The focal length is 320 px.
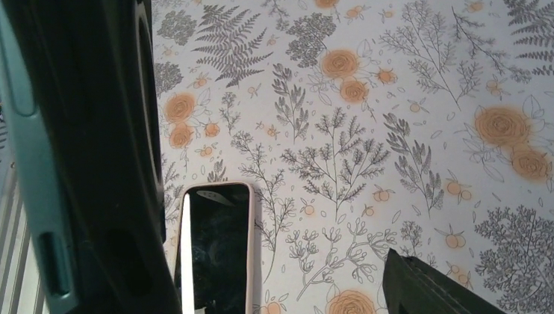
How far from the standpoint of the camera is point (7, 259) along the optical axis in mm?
345

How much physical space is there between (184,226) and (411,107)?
259 mm

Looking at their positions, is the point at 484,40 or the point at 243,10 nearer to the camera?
the point at 484,40

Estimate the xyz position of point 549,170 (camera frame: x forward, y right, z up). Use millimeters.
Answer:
(276, 234, -11)

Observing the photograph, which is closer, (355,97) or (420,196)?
(420,196)

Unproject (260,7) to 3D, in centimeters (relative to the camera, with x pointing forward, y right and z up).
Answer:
(43.1, -2.2, 19.9)

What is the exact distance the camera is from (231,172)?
0.337 m

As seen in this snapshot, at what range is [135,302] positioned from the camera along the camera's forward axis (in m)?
0.066

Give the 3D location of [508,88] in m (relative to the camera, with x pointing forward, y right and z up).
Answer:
(0.314, 0.226, 0.067)

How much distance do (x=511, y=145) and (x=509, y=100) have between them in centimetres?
4.8

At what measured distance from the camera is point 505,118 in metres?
0.302

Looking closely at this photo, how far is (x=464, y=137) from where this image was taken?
0.303m

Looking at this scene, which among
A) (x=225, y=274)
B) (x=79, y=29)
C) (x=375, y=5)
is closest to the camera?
(x=79, y=29)

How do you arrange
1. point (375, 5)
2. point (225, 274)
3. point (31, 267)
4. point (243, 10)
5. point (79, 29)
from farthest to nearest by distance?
point (243, 10), point (375, 5), point (31, 267), point (225, 274), point (79, 29)

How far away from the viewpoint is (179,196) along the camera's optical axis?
33.8 centimetres

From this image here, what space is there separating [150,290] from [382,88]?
32.5cm

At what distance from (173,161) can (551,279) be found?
35.7 cm

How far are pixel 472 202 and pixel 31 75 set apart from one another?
314 millimetres

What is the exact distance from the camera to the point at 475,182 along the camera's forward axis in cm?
28.4

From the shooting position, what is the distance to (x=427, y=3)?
14.89 inches

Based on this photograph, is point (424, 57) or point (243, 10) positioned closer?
point (424, 57)

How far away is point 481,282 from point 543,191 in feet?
0.313

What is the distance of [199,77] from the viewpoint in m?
0.402
